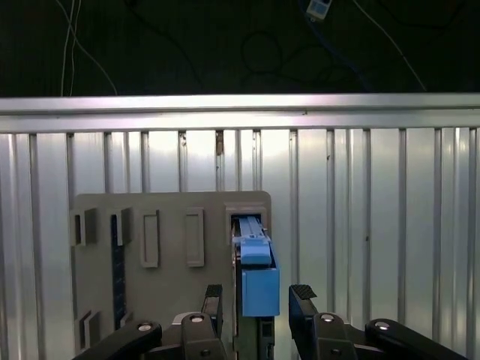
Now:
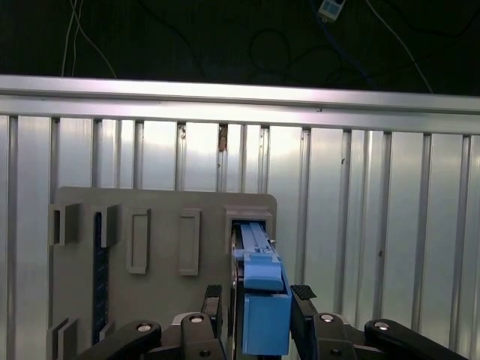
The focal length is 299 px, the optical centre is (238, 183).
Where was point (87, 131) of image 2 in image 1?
[98, 143]
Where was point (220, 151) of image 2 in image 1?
[217, 155]
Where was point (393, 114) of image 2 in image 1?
[370, 113]
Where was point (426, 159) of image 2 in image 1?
[403, 151]
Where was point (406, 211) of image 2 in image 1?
[388, 199]
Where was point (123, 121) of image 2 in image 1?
[130, 133]
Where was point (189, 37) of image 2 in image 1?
[182, 44]
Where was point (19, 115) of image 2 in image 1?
[38, 132]
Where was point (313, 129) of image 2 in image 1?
[299, 130]
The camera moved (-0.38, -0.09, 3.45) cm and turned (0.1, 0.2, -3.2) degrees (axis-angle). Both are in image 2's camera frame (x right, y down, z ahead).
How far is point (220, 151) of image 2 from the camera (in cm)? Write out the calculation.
In image 1: (217, 155)
Lens distortion: small
Without the rotation = (217, 155) rotated by (-0.1, -0.2, 3.2) degrees = (218, 154)
Shift in y = 154 - 151 = 3 px, too small to triangulate
Depth by eye ≈ 28.8 cm
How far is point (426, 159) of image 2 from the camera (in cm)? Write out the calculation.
In image 1: (403, 151)
Lens distortion: small
Without the rotation = (403, 151) rotated by (-0.1, -0.2, 3.2) degrees = (403, 161)
Shift in x = 403 - 426 = -23 px
Pixels from centre = 403 - 238 = 165 px
Depth = (focal length * move right - pixels from centre * move ahead) / shift = (299 * (-0.38) - 165 * 3.45) / (-23) = (-113.62 - 569.25) / (-23) = -682.87 / (-23) = 29.7 cm
